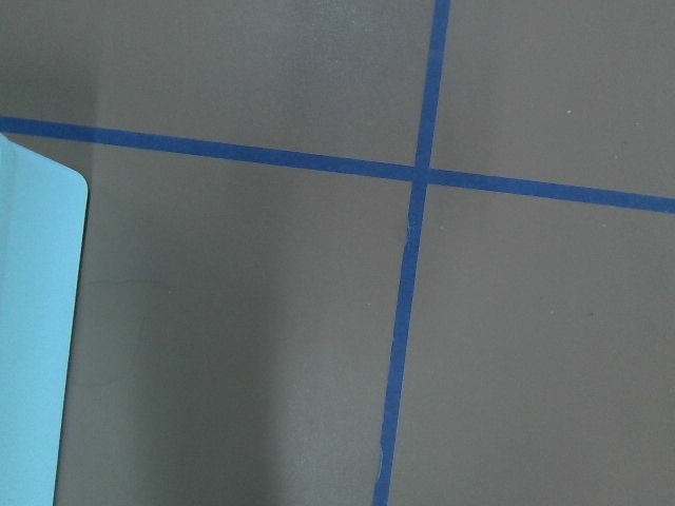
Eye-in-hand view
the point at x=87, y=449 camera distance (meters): 0.33
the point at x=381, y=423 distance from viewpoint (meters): 0.34
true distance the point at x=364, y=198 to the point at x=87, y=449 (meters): 0.25
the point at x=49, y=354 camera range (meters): 0.29
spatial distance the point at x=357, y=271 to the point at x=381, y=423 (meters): 0.11
